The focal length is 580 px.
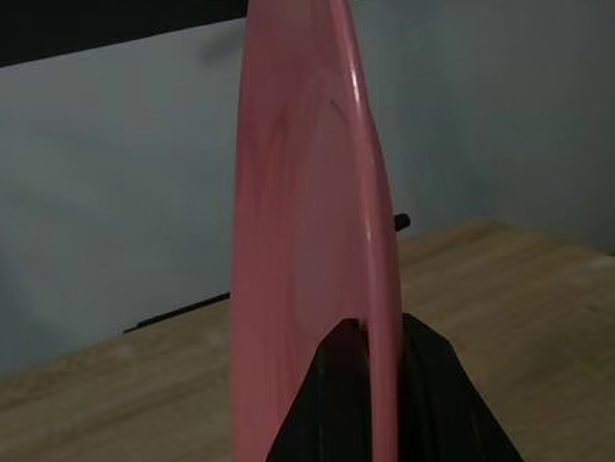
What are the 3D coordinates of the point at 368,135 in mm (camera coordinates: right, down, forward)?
(8, -13, 77)

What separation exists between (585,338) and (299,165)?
0.292 meters

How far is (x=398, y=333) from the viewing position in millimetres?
76

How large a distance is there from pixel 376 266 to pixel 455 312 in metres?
0.384

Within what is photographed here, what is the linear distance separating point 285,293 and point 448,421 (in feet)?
0.352

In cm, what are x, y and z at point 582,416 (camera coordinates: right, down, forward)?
(14.4, 9.7, 29.8)

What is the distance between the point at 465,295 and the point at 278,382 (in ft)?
1.042

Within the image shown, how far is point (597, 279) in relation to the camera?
0.445 metres

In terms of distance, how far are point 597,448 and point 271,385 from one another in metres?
0.185

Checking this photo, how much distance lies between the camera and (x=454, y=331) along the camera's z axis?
411mm

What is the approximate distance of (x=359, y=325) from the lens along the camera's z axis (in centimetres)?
9.7

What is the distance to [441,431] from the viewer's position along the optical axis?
7.1cm

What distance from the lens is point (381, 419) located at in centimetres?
7.2

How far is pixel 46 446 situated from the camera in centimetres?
37.9

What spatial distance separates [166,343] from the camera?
1.628 ft

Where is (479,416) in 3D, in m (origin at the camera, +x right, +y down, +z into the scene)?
(0.022, 0.024, 0.074)

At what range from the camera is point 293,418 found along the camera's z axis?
0.248 feet

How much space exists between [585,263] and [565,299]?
0.068 metres
